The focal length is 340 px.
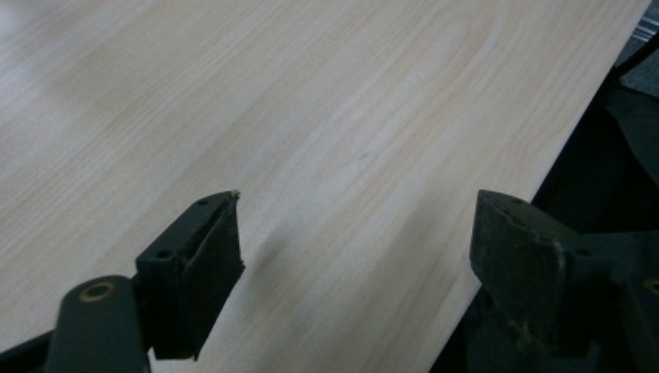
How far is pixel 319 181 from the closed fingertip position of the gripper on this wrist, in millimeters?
20

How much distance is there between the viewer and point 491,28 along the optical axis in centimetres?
15.0

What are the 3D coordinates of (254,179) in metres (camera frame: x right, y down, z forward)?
(-0.028, -0.003, 0.126)

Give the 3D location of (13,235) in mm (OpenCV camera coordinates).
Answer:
(-115, 18, 122)

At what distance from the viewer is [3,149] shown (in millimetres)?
136

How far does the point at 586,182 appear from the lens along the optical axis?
0.21 meters

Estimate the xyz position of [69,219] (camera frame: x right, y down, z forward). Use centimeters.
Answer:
(-9.6, 1.2, 12.3)

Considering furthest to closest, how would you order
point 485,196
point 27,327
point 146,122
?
point 146,122, point 27,327, point 485,196

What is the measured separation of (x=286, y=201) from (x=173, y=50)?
3.63 inches

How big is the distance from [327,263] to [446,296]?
4.0cm

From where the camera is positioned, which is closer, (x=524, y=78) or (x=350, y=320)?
(x=350, y=320)

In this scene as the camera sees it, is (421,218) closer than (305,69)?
Yes

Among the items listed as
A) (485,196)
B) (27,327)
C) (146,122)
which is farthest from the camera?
(146,122)

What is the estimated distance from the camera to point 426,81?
0.14 meters

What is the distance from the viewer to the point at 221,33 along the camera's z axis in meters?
0.15

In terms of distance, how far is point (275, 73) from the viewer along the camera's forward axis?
0.475ft

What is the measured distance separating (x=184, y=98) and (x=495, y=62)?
0.435 feet

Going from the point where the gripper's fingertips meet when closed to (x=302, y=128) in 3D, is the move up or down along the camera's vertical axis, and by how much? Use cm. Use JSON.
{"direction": "up", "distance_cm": 3.1}

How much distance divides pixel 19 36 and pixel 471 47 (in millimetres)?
210

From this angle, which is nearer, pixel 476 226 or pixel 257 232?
pixel 476 226

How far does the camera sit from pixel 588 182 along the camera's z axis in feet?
0.69

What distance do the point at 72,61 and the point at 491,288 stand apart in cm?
19.1

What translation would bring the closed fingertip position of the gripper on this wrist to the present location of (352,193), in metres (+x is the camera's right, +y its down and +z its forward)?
(-0.001, -0.005, 0.009)

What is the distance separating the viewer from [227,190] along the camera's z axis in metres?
0.13

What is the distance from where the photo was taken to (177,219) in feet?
0.26

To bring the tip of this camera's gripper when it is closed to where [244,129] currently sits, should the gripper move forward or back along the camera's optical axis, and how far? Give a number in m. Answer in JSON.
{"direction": "forward", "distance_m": 0.021}

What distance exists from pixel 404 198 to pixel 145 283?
0.281ft
